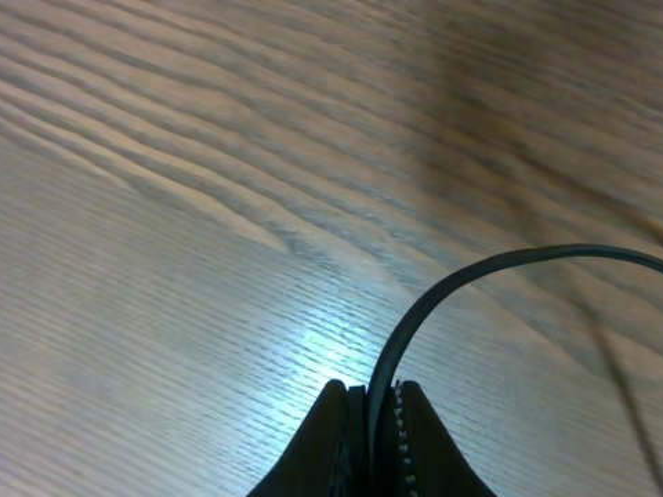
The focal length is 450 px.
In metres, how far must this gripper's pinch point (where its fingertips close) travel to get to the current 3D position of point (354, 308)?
0.104

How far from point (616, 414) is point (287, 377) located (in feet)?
0.476

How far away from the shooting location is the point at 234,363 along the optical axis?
21.5 cm

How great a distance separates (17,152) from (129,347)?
0.106 meters

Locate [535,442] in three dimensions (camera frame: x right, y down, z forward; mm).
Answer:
(90, 86, 189)

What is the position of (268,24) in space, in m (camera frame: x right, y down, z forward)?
(-0.026, -0.094, 0.191)

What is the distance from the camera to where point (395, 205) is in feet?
0.620

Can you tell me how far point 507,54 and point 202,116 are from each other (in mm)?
131

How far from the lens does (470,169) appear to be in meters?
0.180

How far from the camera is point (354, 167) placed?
19.1 cm

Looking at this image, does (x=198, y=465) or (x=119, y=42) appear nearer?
(x=119, y=42)

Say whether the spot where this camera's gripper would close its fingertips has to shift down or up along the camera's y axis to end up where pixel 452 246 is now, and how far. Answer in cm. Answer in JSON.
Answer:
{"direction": "up", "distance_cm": 3.5}

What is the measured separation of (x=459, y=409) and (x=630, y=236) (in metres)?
0.103

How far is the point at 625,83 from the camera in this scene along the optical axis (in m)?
0.163

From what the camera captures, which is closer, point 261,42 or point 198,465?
point 261,42

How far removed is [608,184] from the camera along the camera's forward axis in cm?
16.9

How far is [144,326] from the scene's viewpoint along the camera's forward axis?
223 mm

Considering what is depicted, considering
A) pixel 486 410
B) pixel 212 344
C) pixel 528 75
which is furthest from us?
pixel 212 344

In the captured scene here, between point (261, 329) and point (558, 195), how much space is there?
0.142 m

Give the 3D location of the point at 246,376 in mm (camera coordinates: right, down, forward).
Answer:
(-39, 60, 215)

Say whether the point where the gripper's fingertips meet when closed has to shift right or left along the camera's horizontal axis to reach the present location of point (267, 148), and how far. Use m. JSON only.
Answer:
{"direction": "left", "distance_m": 0.036}

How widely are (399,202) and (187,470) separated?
0.554 feet

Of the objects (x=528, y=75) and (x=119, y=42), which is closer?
(x=528, y=75)

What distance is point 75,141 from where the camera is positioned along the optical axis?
21.8cm

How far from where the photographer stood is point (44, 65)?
0.709ft

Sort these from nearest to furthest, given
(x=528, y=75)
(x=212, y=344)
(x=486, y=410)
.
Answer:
1. (x=528, y=75)
2. (x=486, y=410)
3. (x=212, y=344)

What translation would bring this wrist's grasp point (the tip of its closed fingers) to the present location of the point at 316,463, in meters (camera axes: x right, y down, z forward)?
(-0.010, -0.004, -0.032)
